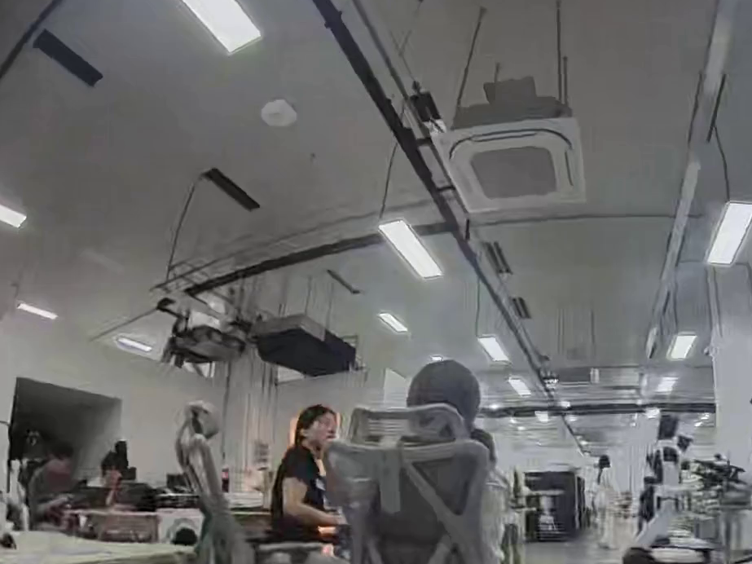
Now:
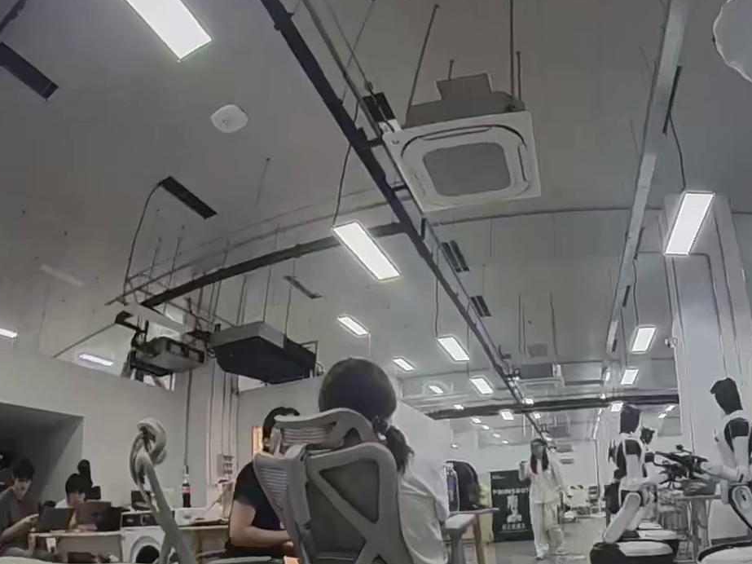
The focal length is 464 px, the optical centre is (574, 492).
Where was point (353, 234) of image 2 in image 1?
[397, 231]
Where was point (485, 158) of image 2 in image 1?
[533, 162]
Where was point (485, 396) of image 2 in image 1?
[522, 397]
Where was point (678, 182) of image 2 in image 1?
[721, 191]
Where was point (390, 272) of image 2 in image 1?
[433, 271]
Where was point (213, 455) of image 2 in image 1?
[250, 443]
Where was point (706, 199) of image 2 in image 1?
[750, 209]
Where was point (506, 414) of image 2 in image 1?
[542, 416]
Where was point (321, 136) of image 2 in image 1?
[367, 134]
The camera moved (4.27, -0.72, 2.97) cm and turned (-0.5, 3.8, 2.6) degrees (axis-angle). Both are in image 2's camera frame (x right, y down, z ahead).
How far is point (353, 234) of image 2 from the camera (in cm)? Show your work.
Match in image 1: (397, 231)
Lens distortion: too large to triangulate
Estimated depth: about 366.2 cm
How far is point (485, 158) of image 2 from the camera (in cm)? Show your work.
Match in image 1: (533, 162)
Lens distortion: too large to triangulate
Estimated depth: about 280.6 cm
